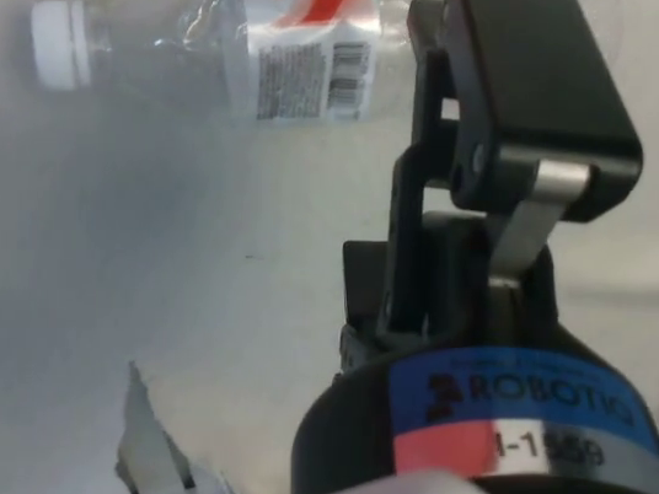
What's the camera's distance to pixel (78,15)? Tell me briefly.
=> The z-distance from the camera to pixel (78,15) is 26.3 centimetres.
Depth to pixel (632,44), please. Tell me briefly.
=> In camera coordinates, pixel (632,44) has a depth of 38.1 centimetres.
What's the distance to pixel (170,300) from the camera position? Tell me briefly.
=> Seen from the camera, pixel (170,300) lies at a depth of 42.1 centimetres.
